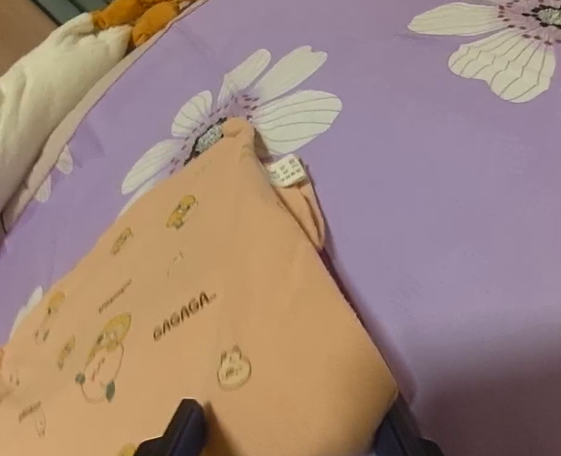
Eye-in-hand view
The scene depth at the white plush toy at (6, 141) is 18.9 inches.
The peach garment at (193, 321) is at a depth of 5.9 inches.
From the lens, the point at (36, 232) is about 19.0 inches away.
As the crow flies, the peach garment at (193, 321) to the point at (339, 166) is 4.1 inches.
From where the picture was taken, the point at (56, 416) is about 6.8 inches away.
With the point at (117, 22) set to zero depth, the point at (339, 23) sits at -10.5 inches.
